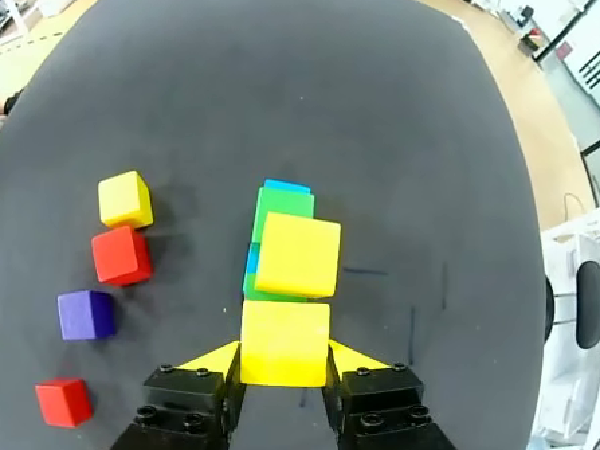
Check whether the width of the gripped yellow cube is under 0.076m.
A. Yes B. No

A. Yes

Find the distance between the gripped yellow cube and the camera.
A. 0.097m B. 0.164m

A. 0.097m

